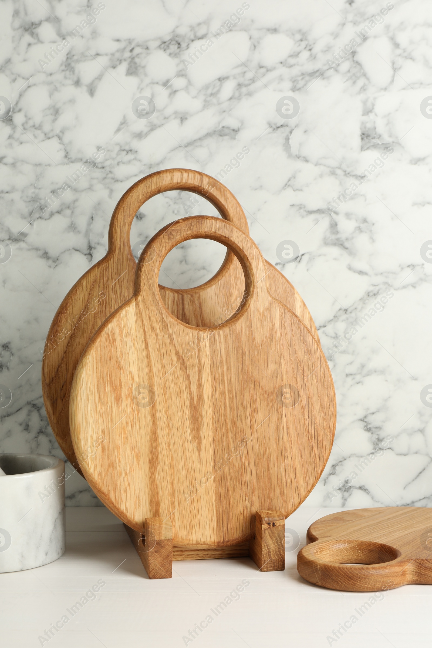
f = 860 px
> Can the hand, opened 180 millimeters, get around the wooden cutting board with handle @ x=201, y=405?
No
